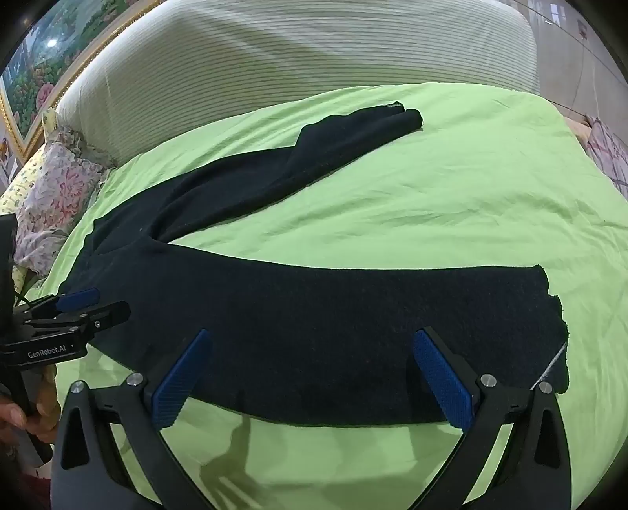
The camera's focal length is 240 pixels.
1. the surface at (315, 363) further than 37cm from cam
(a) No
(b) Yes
a
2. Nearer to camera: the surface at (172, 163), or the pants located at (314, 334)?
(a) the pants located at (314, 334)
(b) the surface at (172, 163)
a
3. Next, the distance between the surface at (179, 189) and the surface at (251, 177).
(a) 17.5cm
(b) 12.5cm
b
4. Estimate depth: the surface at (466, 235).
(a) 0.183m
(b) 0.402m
a
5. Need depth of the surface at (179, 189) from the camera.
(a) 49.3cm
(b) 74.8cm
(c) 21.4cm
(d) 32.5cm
d
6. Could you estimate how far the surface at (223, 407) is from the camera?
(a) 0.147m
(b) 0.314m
a
